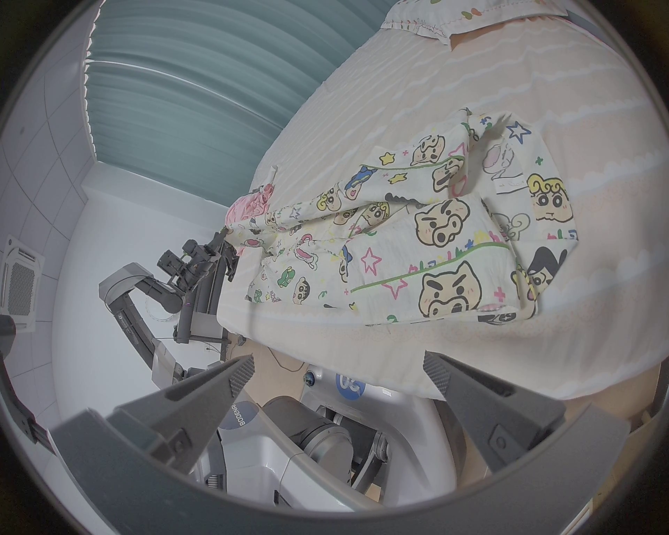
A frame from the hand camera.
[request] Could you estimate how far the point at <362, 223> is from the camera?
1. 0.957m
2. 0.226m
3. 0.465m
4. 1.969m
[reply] 2. 0.226m
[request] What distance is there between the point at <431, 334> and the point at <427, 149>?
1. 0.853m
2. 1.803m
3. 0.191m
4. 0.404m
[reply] 3. 0.191m
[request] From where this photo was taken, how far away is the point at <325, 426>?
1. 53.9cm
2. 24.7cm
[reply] 2. 24.7cm
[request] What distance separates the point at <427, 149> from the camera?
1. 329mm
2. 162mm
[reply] 2. 162mm
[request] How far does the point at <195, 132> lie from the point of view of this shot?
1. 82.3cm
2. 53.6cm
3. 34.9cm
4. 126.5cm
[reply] 4. 126.5cm
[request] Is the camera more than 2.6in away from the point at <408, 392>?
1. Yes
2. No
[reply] 1. Yes
